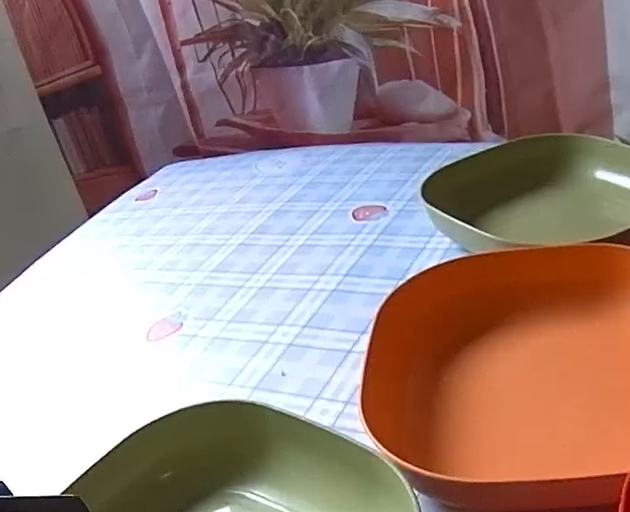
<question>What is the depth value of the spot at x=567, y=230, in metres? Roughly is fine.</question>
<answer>0.39 m</answer>
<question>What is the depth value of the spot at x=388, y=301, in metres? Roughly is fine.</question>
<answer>0.30 m</answer>
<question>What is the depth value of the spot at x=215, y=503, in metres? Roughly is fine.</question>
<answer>0.23 m</answer>
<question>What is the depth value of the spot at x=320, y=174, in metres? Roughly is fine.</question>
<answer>0.57 m</answer>
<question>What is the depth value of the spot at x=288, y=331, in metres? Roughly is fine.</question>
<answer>0.36 m</answer>
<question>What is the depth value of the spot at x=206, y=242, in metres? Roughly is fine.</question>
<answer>0.50 m</answer>
